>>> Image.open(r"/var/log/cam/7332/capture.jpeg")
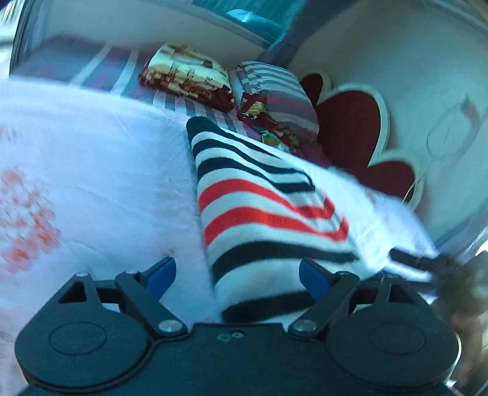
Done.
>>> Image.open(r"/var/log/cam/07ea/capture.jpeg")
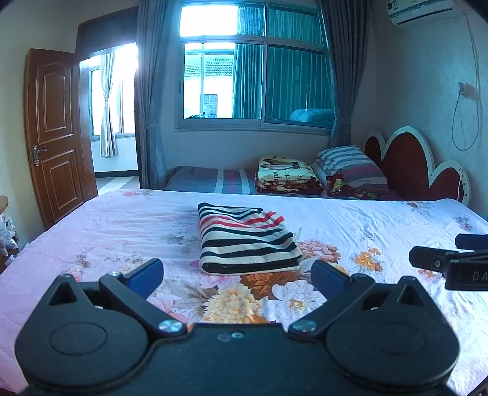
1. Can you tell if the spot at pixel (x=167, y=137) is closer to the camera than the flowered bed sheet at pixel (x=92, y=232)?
no
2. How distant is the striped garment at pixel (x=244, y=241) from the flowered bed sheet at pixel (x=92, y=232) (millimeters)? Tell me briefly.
Looks like 436 mm.
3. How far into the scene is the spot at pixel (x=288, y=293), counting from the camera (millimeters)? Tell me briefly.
Somewhere near 372 mm.
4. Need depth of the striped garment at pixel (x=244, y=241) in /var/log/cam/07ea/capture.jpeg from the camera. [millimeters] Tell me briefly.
I'd say 459 mm.
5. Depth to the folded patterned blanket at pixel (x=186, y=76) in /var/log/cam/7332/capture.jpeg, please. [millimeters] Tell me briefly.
Roughly 952 mm from the viewpoint.
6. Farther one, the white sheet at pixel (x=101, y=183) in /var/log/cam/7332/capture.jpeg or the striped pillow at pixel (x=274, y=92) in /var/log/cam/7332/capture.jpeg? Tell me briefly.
The striped pillow sits farther back.
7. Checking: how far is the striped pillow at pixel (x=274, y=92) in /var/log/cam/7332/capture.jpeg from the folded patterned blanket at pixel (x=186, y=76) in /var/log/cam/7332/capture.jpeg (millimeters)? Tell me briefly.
Close to 533 mm.
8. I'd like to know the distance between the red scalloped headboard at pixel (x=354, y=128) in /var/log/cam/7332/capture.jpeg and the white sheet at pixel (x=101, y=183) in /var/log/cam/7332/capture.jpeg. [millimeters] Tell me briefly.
Estimated: 1550 mm.
